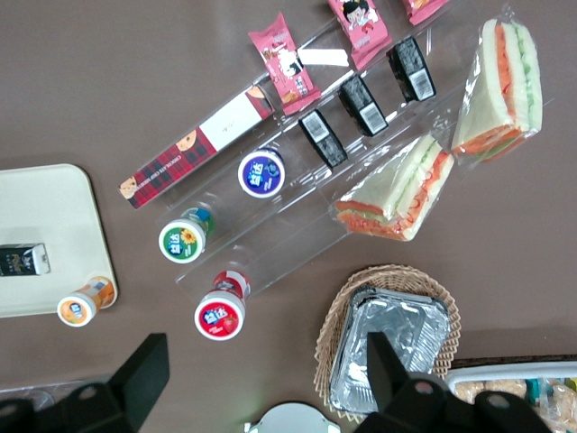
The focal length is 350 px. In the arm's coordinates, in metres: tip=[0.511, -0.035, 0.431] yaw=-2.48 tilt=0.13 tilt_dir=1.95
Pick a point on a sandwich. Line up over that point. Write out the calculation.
Sandwich: at (505, 87)
Spot straight below the gripper: (296, 183)
Error right in the picture ≈ 0.210 m
Error up in the picture ≈ 0.123 m
Picture right, in the arm's axes = (cos(yaw), sin(yaw)) = (cos(-2.48), sin(-2.48)) = (-0.789, -0.614)
Picture up, in the arm's axes = (-sin(yaw), cos(yaw)) = (0.614, -0.789)
Move = error right × picture right + error up × picture up = 0.210 × (-0.789, -0.614) + 0.123 × (0.614, -0.789) = (-0.090, -0.226) m
Target = tip + move = (0.511, -0.035) + (-0.090, -0.226) = (0.421, -0.261) m
Length of the move = √((-0.090)² + (-0.226)²) = 0.243 m
Lined up before moving (within 0.02 m)? 0.243 ≥ 0.02, so no
